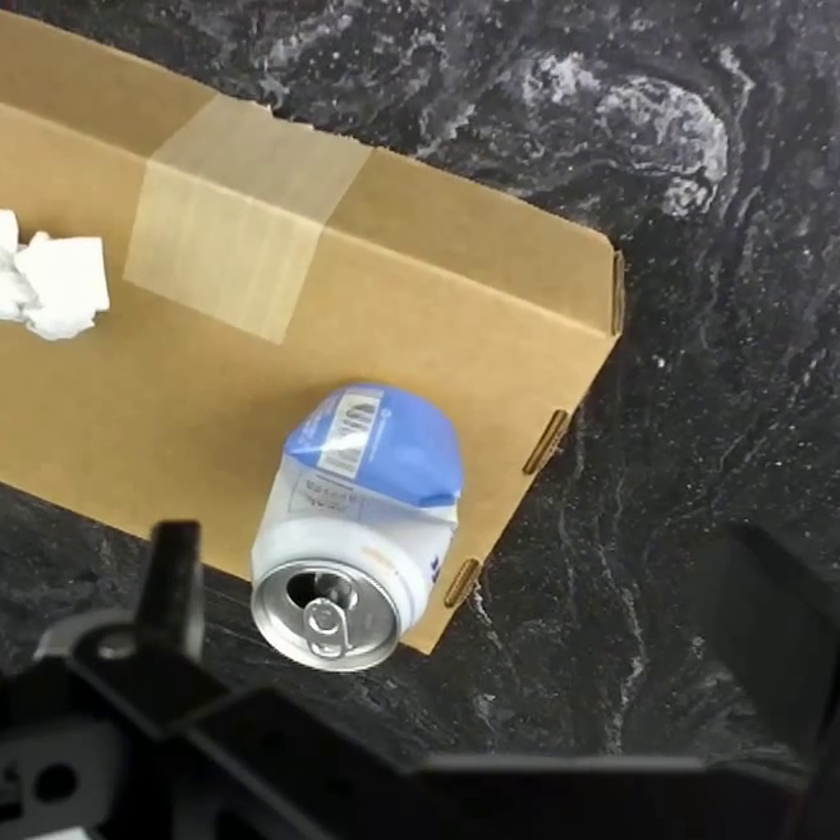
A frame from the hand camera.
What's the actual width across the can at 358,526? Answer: around 67 mm
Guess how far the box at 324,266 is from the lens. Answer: around 378 mm
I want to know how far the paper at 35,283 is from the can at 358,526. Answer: around 172 mm
